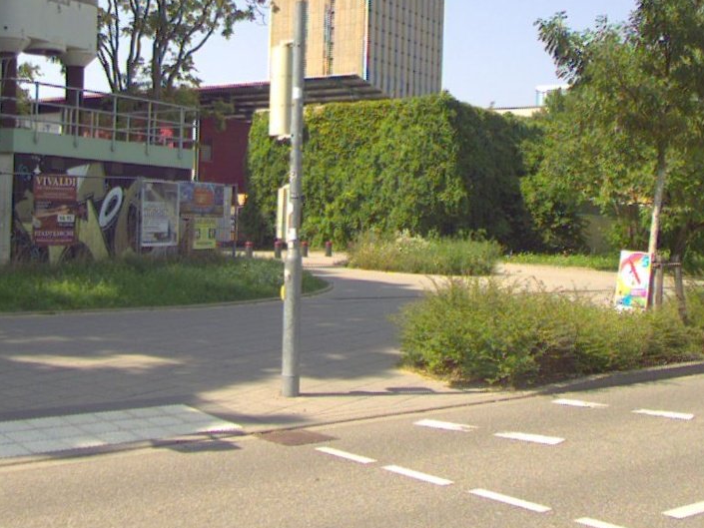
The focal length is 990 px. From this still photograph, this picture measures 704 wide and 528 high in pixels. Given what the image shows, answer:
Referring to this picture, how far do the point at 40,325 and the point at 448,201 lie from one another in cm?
2643

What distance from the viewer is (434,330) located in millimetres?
10856

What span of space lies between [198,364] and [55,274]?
6.15 meters

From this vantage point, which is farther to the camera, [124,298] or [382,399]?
[124,298]

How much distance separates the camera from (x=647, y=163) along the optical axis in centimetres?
3136

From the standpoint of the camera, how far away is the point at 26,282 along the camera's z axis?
14.8 meters

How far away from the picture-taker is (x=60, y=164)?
1780 centimetres

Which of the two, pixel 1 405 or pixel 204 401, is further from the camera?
pixel 204 401

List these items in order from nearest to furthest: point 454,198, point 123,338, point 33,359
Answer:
point 33,359 → point 123,338 → point 454,198

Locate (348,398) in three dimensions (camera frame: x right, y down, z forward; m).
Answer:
(-0.06, 1.16, 8.97)

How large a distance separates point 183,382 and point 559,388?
3.77m

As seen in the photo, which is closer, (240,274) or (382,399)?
(382,399)

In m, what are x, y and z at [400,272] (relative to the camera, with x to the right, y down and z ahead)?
(1.17, 0.22, 25.41)

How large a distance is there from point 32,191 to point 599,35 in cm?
969

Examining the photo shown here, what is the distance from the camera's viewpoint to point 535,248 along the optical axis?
41.7m

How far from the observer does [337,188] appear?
39.3 m

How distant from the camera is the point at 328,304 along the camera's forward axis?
639 inches

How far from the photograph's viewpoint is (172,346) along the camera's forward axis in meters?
11.2

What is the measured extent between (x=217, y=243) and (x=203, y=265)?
1.95m

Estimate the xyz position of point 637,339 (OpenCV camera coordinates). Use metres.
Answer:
(3.09, 0.81, 11.53)

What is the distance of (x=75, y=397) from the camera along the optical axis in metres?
8.21

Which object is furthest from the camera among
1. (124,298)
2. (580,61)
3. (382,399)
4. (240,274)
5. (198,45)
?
(198,45)

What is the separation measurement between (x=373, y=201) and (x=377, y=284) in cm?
1807
